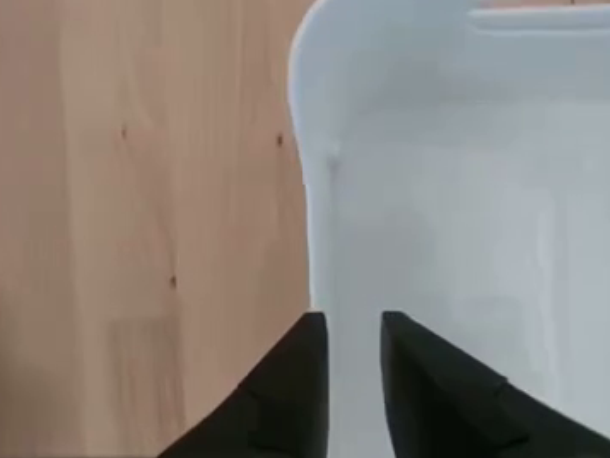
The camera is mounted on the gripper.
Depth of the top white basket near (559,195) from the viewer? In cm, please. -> 20.6
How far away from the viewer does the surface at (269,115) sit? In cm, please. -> 24.0
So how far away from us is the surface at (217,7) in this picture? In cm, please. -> 24.7
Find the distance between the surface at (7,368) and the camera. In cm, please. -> 25.2
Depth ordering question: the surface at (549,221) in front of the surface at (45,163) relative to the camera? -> Yep
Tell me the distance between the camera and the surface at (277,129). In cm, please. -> 23.9
